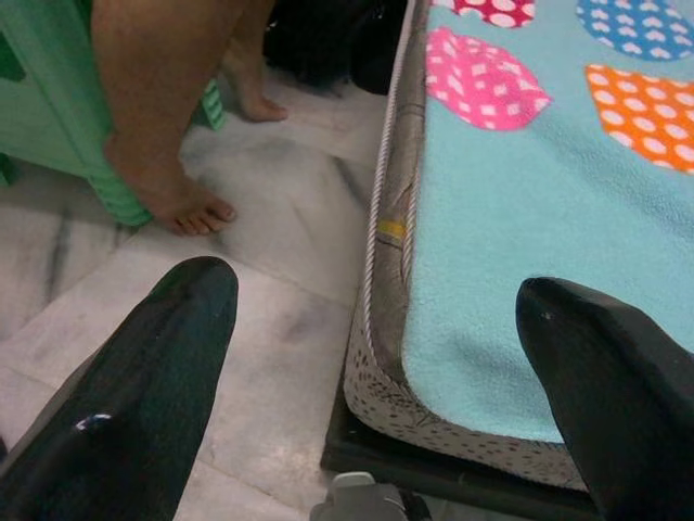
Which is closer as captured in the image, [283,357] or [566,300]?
[566,300]

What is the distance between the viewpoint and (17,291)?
712 millimetres

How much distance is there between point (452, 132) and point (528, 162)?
0.06 meters

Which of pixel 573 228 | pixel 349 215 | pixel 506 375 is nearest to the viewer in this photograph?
pixel 506 375

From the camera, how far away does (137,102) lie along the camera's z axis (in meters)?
0.46

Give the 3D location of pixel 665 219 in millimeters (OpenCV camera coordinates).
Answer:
(221, -29, 309)

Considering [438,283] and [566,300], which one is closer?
[566,300]

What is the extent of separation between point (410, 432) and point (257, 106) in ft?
2.44

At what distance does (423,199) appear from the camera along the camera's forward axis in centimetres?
29.3

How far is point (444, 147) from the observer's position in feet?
1.06

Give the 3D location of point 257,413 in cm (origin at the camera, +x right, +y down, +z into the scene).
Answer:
(-13.1, 21.3, 62.2)

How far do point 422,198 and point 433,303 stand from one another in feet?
0.26

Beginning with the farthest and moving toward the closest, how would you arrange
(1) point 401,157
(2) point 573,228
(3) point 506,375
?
1. (1) point 401,157
2. (2) point 573,228
3. (3) point 506,375

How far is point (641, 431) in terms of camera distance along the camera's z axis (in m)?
0.06

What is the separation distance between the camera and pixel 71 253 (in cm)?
75.8

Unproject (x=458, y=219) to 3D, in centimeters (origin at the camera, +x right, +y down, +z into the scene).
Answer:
(7.0, -2.7, 28.7)

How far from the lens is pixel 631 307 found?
0.08m

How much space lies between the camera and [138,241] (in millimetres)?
780

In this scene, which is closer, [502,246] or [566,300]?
[566,300]

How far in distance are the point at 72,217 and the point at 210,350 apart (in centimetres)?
86.8

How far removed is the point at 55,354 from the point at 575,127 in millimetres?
735

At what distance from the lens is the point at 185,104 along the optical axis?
0.48 m

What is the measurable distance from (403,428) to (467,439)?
5.0 centimetres
